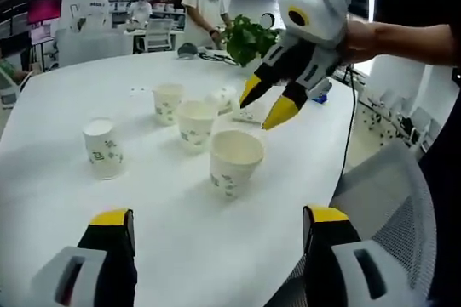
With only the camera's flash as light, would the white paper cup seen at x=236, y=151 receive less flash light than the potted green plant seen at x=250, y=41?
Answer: no
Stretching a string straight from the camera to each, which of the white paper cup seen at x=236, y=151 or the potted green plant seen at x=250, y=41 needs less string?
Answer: the white paper cup
